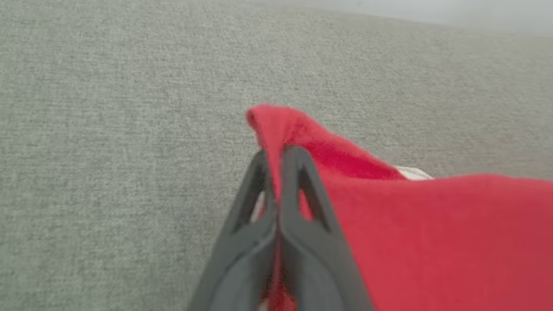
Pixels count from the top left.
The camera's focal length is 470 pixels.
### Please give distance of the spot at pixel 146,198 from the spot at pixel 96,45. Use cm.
Looks like 9.2 centimetres.

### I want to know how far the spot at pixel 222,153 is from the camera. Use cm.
About 17.6 centimetres from the camera.

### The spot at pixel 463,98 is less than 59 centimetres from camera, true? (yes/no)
Yes.

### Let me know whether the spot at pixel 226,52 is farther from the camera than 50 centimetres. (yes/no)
No.

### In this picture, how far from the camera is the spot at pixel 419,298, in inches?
Depth: 6.1 inches.

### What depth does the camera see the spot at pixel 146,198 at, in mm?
About 151 millimetres.

